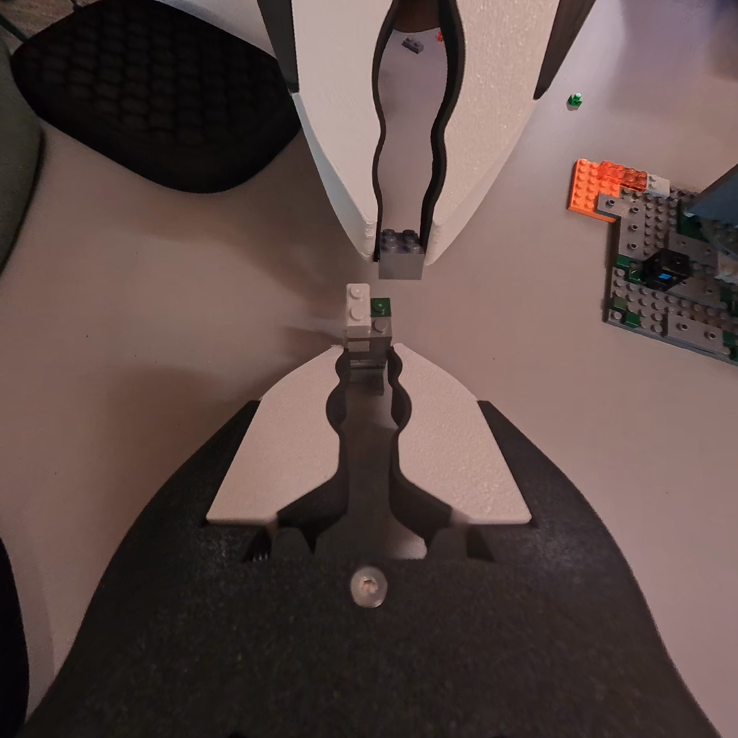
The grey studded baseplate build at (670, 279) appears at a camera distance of 18.4 cm.
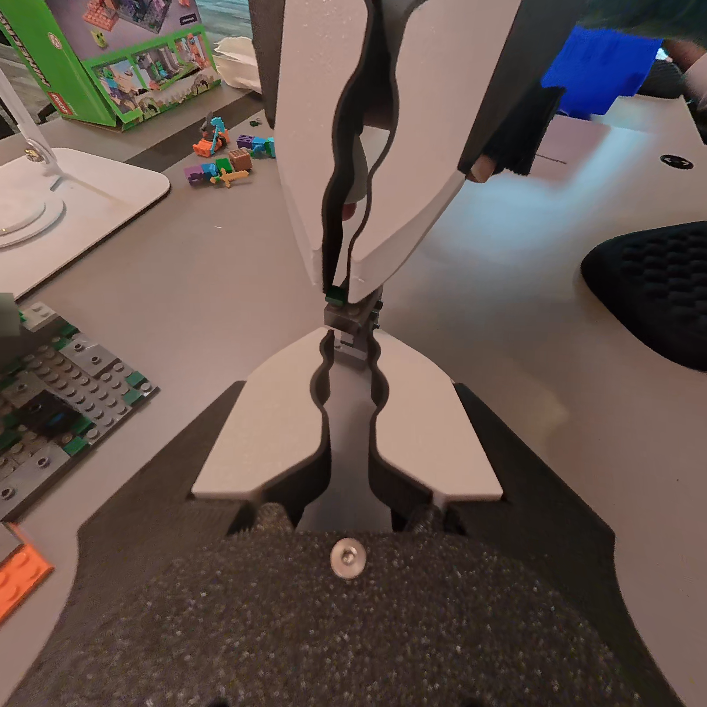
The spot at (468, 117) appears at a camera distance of 8.1 cm.
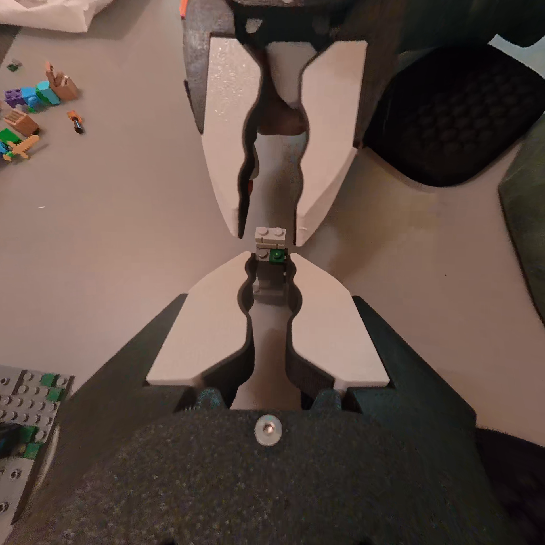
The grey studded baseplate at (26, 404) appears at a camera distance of 15.4 cm.
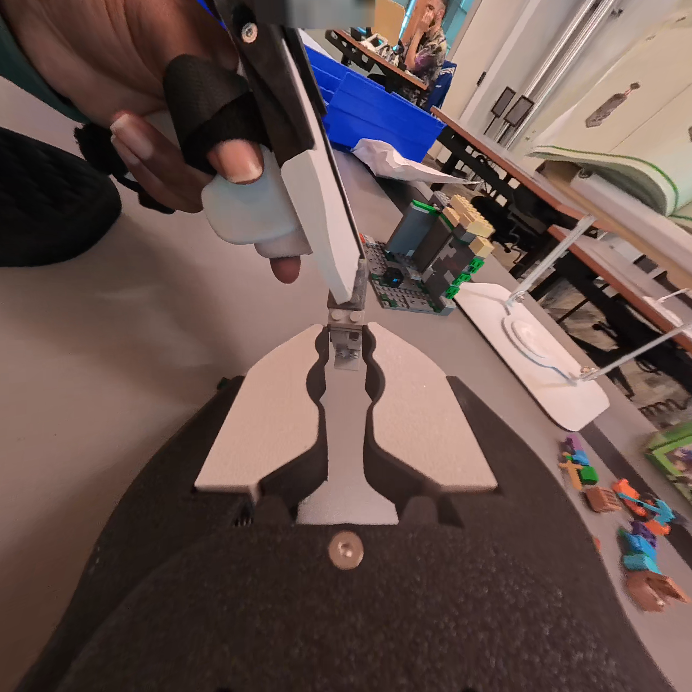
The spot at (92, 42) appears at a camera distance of 11.5 cm.
